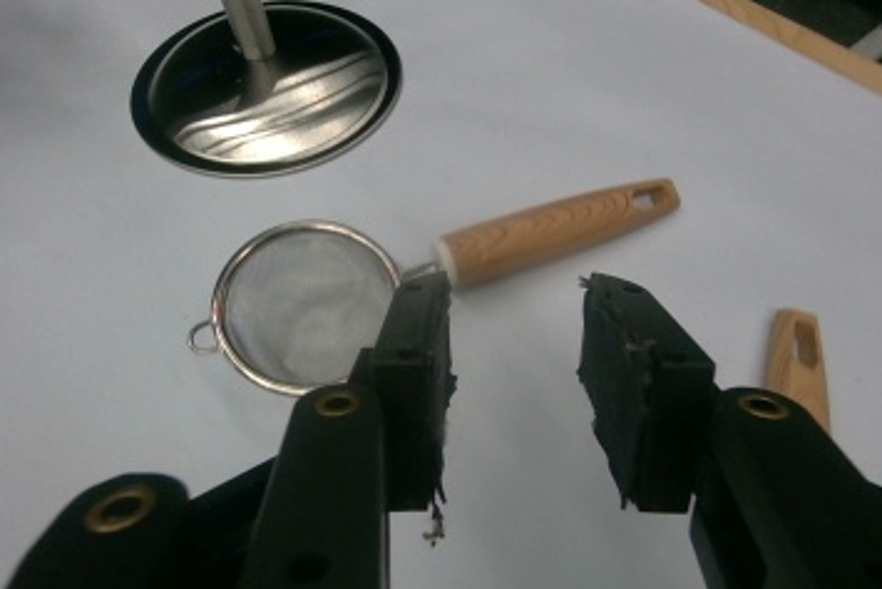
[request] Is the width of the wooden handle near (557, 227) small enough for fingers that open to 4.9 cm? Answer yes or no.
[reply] Yes.
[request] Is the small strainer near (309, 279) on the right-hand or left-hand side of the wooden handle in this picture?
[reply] left
